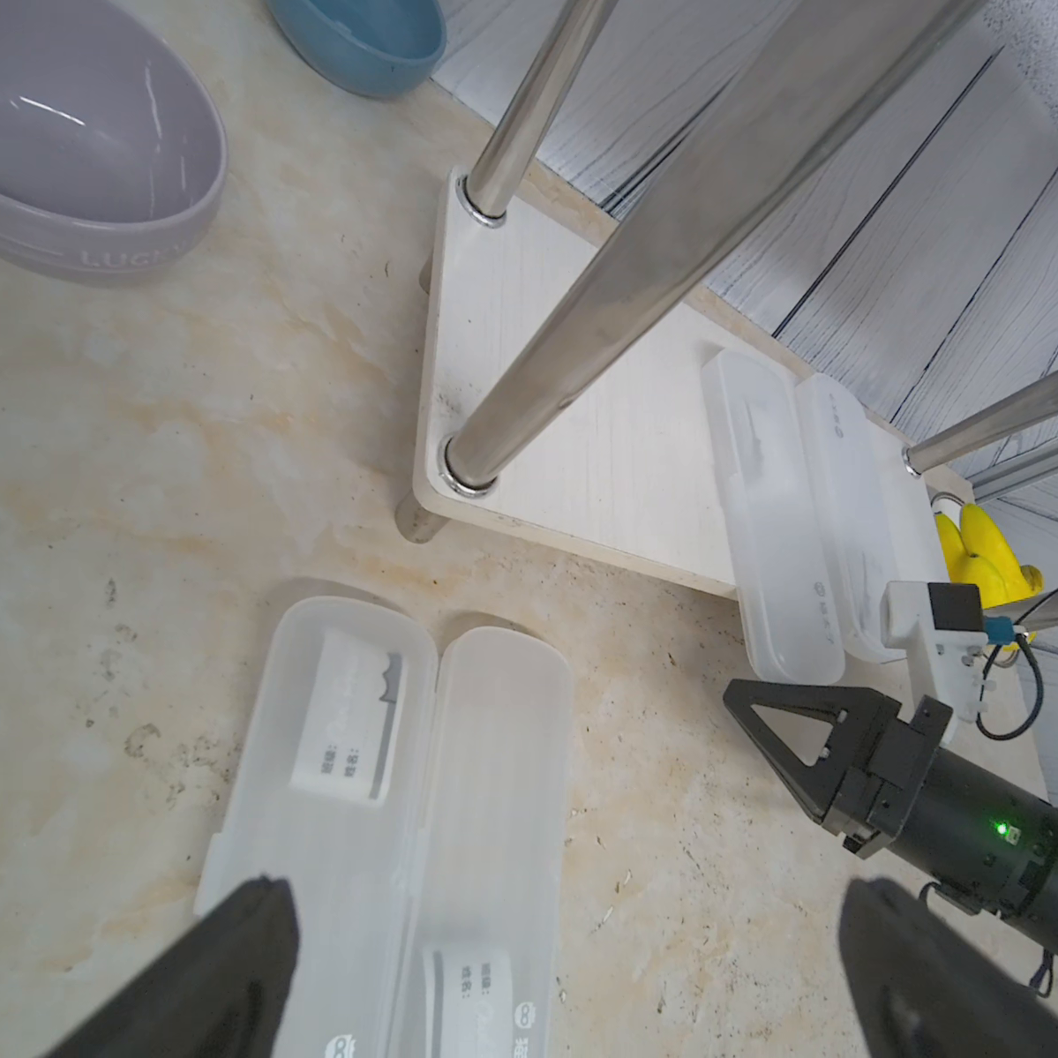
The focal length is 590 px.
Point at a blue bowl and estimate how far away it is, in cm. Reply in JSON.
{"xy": [356, 59], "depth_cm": 35.3}
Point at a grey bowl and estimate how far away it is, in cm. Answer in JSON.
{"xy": [33, 111], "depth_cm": 24.7}
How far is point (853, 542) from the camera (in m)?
0.43
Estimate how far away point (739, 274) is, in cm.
60.4
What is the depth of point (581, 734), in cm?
33.9
